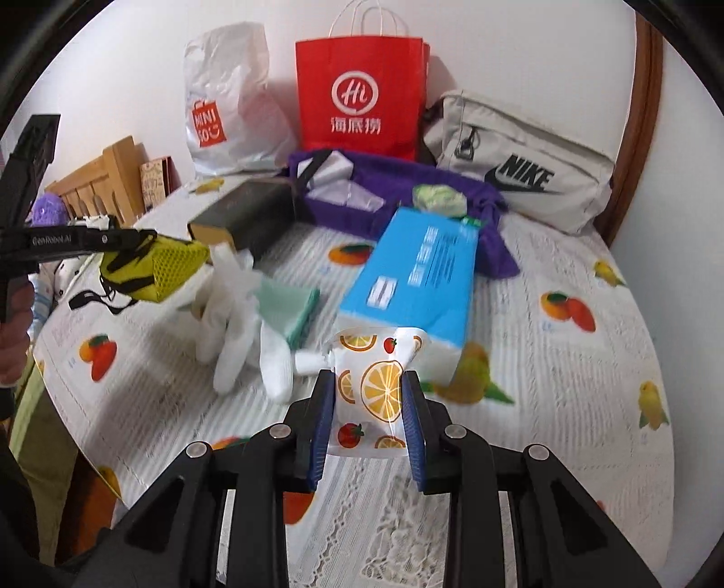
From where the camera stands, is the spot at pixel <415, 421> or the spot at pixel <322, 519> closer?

spot at pixel <415, 421>

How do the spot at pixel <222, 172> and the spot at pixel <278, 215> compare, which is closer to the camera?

spot at pixel <278, 215>

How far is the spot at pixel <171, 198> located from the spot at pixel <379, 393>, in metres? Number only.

0.588

